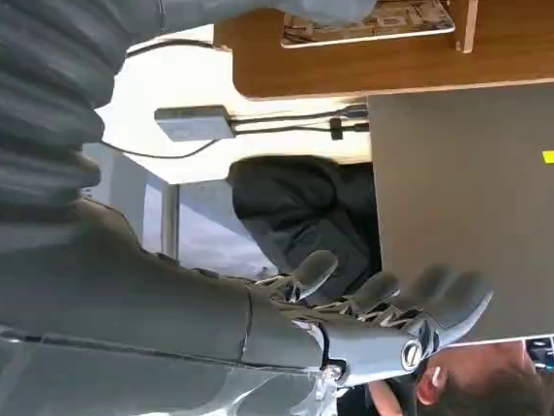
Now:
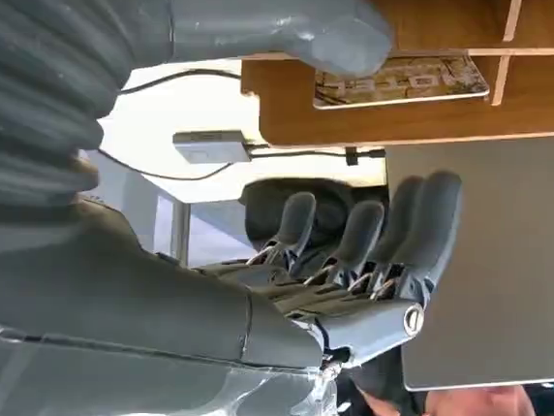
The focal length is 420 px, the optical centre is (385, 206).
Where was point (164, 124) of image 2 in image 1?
[145, 99]
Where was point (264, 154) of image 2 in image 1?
[249, 130]
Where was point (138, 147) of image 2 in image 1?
[120, 125]
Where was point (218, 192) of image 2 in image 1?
[204, 171]
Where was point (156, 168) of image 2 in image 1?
[140, 146]
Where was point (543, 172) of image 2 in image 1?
[526, 138]
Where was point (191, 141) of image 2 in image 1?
[173, 117]
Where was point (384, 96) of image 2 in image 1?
[352, 35]
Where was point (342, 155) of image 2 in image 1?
[327, 130]
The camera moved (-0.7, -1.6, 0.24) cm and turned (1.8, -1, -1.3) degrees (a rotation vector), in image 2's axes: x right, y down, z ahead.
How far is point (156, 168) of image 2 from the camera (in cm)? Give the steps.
Same point in image 1: (140, 146)
Lens distortion: small
Without the rotation = (140, 146) rotated by (-1.8, 1, 1.3) degrees = (152, 155)
Parallax in y = 155 - 168 = -13 px
Pixels from centre = 155 - 206 = -51 px
Depth = (focal length * move down - pixels from centre * move ahead) / parallax = (420 * (-1.6) - (-51) * 0.24) / (-13) = (-672 - (-12.24)) / (-13) = -659.76 / (-13) = 50.8 cm
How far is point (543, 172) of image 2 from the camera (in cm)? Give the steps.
Same point in image 1: (526, 138)
Lens distortion: small
Without the rotation = (526, 138) rotated by (-1.8, 1, 1.3) degrees = (535, 154)
Parallax in y = 154 - 172 = -18 px
Pixels from centre = 154 - 206 = -52 px
Depth = (focal length * move down - pixels from centre * move ahead) / parallax = (420 * (-1.6) - (-52) * 0.24) / (-18) = (-672 - (-12.48)) / (-18) = -659.52 / (-18) = 36.6 cm
